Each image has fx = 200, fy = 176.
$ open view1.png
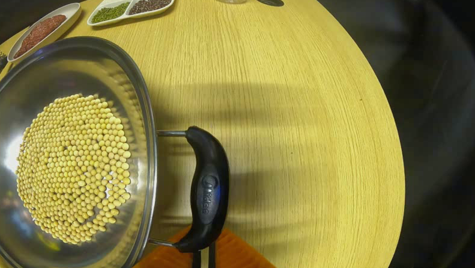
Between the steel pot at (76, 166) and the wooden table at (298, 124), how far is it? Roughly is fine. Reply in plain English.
I'd say 23 cm.
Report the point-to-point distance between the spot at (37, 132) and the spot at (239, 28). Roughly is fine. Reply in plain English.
Around 31 cm, point to point.
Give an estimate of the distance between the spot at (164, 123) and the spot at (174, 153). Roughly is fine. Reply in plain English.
The distance is about 3 cm.
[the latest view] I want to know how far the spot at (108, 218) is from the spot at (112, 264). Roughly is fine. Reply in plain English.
It's about 5 cm.
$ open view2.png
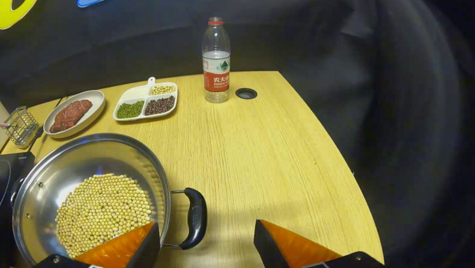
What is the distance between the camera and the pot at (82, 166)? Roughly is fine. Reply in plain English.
24 cm.
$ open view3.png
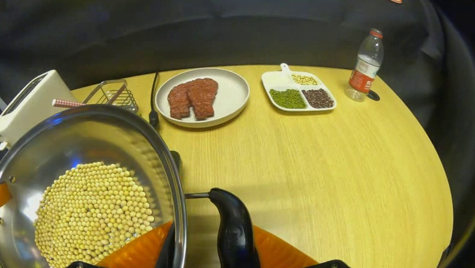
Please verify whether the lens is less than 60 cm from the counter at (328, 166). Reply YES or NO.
YES
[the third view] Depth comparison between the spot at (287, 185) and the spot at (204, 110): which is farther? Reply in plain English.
The spot at (204, 110) is farther.
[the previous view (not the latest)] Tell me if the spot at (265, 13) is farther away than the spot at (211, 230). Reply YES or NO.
YES
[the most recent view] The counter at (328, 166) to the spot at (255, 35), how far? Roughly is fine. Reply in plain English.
My estimate is 42 cm.
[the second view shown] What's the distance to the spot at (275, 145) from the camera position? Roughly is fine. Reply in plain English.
Maybe 34 cm.
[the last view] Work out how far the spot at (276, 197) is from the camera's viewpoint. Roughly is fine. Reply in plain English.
27 cm, roughly.
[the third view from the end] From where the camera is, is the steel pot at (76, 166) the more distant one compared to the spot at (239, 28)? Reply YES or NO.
NO
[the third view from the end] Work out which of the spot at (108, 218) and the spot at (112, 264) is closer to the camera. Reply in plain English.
The spot at (112, 264) is closer.
